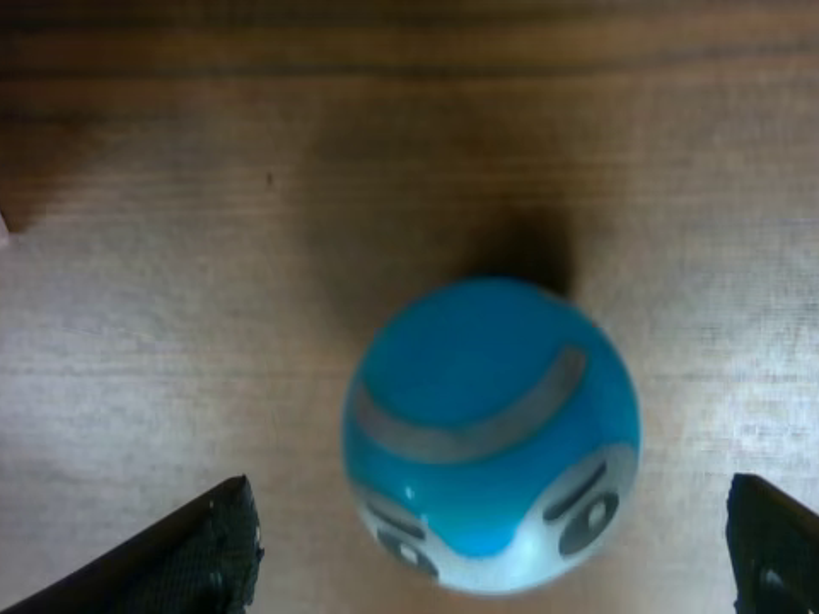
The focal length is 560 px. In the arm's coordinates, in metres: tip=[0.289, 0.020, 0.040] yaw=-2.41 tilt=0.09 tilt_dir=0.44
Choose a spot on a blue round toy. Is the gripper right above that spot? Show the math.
Blue round toy: pixel (492, 411)
Spot straight below the gripper: (476, 508)
Error right in the image: about 0.003 m
Error up in the image: about 0.019 m
Image right, in the arm's axes = (cos(yaw), sin(yaw)) = (cos(-2.41), sin(-2.41)) = (-0.744, -0.668)
Image up, in the arm's axes = (-sin(yaw), cos(yaw)) = (0.668, -0.744)
Move = error right * image right + error up * image up = 0.003 * (-0.744, -0.668) + 0.019 * (0.668, -0.744) = (0.010, -0.016) m
Target = tip + move = (0.289, 0.020) + (0.010, -0.016) = (0.299, 0.004) m
Length of the move = sqrt(0.010^2 + (-0.016)^2) = 0.019 m
Lined up (within 0.02 m)? 0.019 < 0.02, so yes
